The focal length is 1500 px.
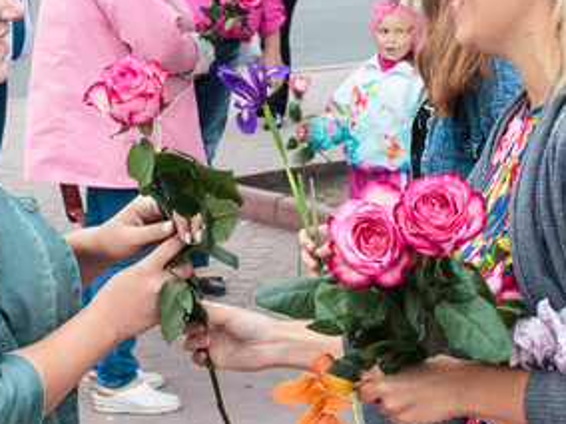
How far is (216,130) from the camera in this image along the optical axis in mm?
6398

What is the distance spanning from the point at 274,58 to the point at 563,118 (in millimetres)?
5197

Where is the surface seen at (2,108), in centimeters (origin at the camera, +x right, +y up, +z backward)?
(-109, 40, -579)

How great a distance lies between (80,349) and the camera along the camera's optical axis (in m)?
2.08

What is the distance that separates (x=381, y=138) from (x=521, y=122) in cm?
281

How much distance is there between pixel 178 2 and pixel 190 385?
52.5 inches

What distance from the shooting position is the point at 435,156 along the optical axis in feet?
10.8

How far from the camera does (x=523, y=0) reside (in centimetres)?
202

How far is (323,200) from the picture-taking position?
7663 mm

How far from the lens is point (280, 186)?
311 inches

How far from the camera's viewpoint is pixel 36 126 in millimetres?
4979

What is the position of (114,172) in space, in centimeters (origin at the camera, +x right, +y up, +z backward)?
(-55, 13, -489)

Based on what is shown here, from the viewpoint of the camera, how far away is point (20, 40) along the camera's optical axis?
583 cm

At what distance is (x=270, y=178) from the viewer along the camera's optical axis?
7928 mm

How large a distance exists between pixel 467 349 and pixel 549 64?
45 centimetres

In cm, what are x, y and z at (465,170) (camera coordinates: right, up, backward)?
(40, 9, -328)

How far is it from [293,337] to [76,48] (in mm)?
2724

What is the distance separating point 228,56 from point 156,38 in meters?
1.68
